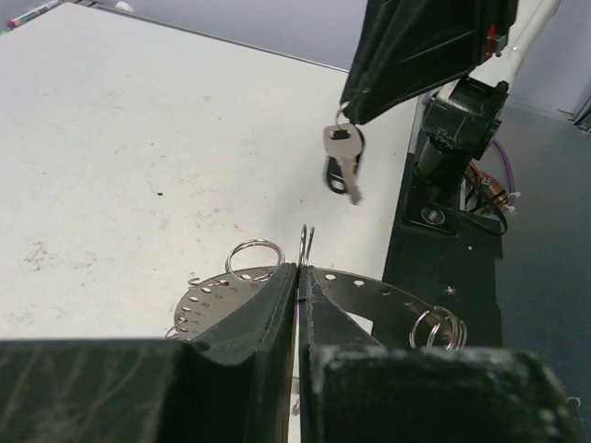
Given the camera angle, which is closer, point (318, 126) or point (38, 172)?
point (38, 172)

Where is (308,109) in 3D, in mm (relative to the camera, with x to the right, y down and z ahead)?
(22, -177, 632)

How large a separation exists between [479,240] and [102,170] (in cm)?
47.7

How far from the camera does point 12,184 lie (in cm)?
47.9

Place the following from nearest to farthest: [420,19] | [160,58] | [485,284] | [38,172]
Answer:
[420,19]
[485,284]
[38,172]
[160,58]

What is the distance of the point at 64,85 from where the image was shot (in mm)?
614

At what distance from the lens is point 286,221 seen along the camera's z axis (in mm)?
479

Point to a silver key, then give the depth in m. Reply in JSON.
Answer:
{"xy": [343, 159], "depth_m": 0.242}

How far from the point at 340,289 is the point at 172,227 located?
13.59 inches

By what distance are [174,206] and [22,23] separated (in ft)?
1.799

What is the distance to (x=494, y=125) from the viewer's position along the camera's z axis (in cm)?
43.0

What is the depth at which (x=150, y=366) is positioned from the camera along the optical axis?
0.107 feet

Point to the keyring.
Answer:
(228, 260)

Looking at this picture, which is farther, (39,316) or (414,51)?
(39,316)

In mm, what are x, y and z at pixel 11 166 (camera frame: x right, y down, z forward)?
(-344, -67, 496)

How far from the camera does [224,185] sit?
50.9cm

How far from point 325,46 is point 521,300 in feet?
1.877

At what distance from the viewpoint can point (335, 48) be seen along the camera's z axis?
763 millimetres

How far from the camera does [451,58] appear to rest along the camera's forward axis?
22.7cm
